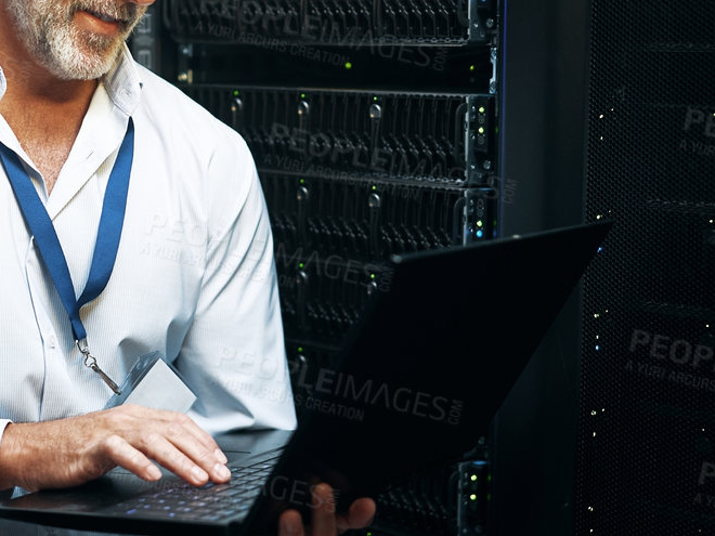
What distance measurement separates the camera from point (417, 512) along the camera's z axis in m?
2.07

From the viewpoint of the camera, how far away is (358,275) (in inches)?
85.4

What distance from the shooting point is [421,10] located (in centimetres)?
202

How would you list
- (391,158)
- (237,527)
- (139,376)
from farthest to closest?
(391,158)
(139,376)
(237,527)

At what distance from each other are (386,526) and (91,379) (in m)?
0.55

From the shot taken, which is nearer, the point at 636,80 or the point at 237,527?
the point at 237,527

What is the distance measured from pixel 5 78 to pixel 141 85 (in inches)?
7.9

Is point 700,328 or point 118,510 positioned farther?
point 700,328

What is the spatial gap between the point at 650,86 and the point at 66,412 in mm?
827

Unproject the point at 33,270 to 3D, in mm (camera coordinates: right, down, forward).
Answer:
(-387, 3, 1718)

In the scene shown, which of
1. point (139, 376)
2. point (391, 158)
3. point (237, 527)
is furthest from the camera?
point (391, 158)

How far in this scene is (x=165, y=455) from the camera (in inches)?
58.0

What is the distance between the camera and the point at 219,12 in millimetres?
2316

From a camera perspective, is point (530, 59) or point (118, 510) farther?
point (530, 59)

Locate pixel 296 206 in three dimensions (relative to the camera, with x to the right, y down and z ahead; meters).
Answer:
(-0.10, -0.10, 2.24)

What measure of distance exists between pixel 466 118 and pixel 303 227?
1.22ft

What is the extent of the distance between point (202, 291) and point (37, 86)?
1.12 feet

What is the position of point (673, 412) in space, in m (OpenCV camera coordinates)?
(0.39, 0.18, 1.85)

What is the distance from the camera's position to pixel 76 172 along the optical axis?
5.82ft

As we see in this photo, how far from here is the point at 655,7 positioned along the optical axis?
1.84m

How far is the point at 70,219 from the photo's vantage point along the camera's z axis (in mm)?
1771

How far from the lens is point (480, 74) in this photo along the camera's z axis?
6.68 ft

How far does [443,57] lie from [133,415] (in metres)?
0.82
